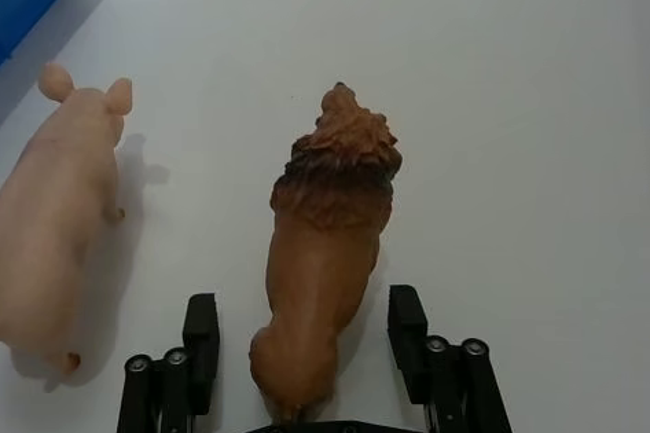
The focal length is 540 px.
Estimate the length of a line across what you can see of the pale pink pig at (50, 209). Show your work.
True span ≈ 8.0 cm
Edge pixels: (9, 345), (87, 88)
Span in the image = √((87 − 9)² + (345 − 88)²) = 269 px
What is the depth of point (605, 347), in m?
0.19
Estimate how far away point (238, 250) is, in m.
0.20
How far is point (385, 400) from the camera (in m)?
0.17
